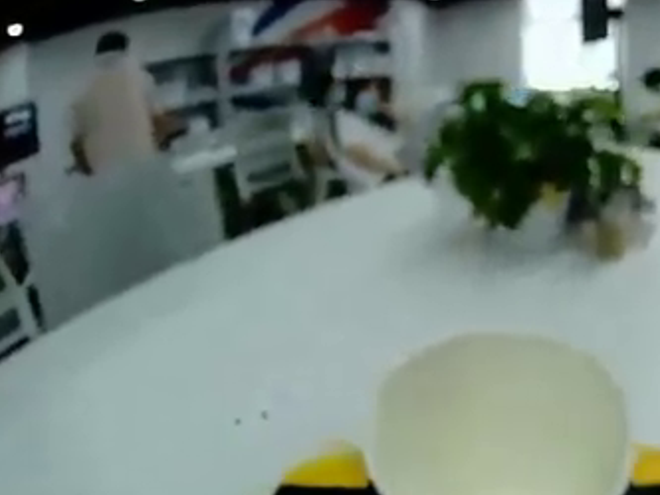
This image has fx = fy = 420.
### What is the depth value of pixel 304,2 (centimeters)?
517.6 cm

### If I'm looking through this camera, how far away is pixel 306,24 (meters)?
5.259 m

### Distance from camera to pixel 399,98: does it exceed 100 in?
yep

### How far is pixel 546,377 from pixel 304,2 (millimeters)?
6111 mm

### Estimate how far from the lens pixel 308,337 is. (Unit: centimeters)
59.5 cm

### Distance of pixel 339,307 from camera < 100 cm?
yep

